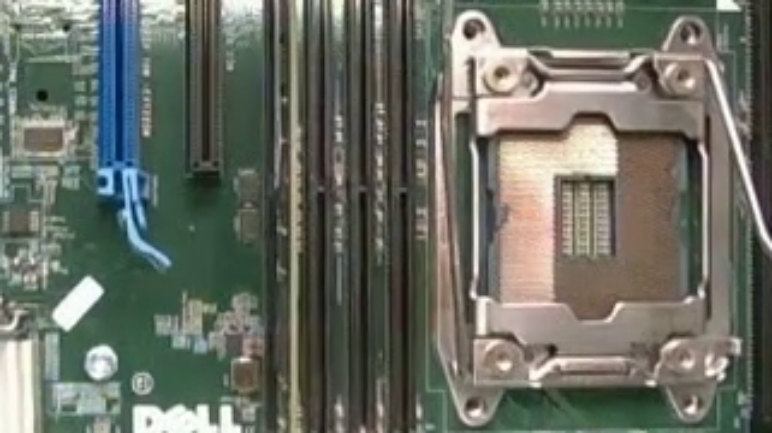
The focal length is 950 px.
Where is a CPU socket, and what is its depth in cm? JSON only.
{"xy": [578, 159], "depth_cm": 23.6}
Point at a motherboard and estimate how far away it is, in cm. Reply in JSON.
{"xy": [364, 152], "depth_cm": 23.4}
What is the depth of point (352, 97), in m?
0.234
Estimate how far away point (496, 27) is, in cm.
23.8
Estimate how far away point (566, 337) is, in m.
0.232
